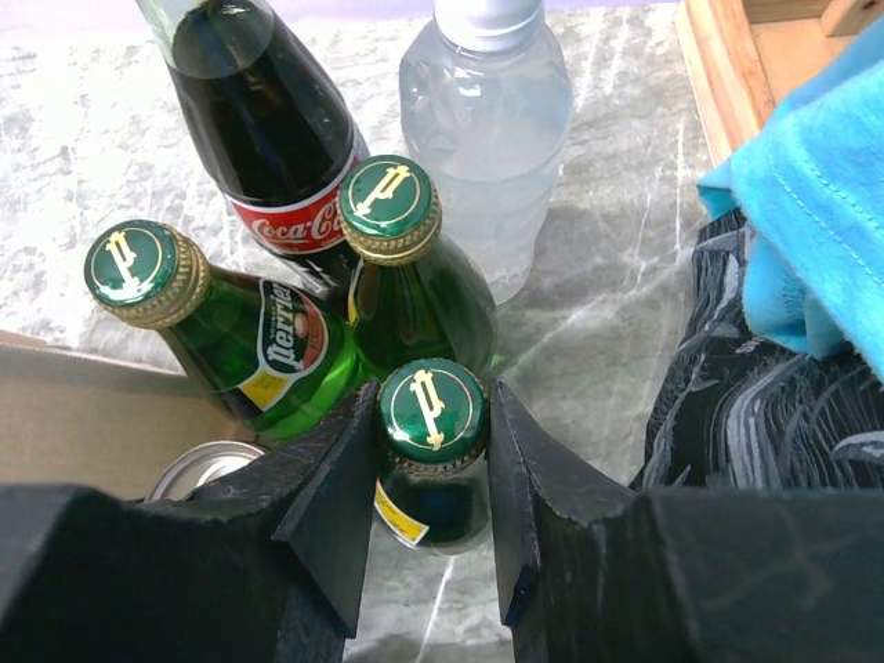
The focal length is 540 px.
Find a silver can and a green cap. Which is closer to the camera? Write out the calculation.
Silver can: pixel (216, 459), depth ≈ 18.1 cm
Green cap: pixel (431, 401), depth ≈ 12.6 cm
Comparison: 12.6 < 18.1
Closer to the camera: green cap
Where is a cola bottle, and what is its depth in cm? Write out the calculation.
Pixel: (274, 131)
Edges: (207, 169), (344, 103)
Apparent size = sqrt((344 - 207)^2 + (169 - 103)^2) = 152 px
Real size ≈ 5.1 cm
Depth = focal length * real size / apparent size = 540 * 5.1 / 152 = 18.1 cm
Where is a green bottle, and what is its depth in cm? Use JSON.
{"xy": [263, 346], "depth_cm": 19.0}
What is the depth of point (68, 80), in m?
0.390
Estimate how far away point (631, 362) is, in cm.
31.7
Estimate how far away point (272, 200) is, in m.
0.189
